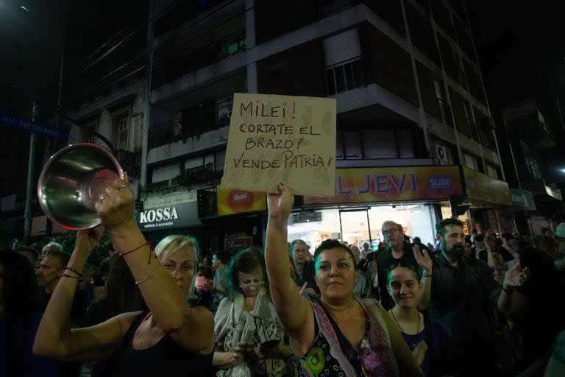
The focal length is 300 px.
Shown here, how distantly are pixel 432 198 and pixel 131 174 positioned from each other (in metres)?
15.2

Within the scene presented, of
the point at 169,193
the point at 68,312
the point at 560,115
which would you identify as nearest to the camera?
the point at 68,312

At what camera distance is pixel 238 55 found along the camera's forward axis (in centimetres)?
1541

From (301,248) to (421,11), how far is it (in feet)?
57.3

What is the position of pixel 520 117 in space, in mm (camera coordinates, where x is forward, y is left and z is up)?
(24766, -19338, 5769)

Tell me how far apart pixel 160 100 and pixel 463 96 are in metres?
18.6

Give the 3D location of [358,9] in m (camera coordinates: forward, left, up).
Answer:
(12.61, -3.15, 7.38)

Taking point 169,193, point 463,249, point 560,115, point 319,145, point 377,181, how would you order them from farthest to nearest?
point 560,115, point 169,193, point 377,181, point 463,249, point 319,145

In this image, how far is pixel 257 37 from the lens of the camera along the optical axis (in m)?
15.1

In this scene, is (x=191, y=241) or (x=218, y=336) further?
(x=218, y=336)

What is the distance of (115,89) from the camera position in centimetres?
1969

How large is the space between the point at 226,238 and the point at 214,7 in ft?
41.1

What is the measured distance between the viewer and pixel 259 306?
118 inches

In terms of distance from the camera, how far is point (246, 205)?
12812 millimetres

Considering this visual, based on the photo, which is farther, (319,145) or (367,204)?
(367,204)

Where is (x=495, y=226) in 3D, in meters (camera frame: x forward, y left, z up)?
(19.14, -13.37, -2.38)

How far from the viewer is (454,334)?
3180 mm

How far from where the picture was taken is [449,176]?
12.8m

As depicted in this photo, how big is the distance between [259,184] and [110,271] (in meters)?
1.36

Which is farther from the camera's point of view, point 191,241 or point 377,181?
point 377,181

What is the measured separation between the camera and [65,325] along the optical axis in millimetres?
1420

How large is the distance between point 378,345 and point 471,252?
8.34m

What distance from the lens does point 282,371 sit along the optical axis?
281 centimetres
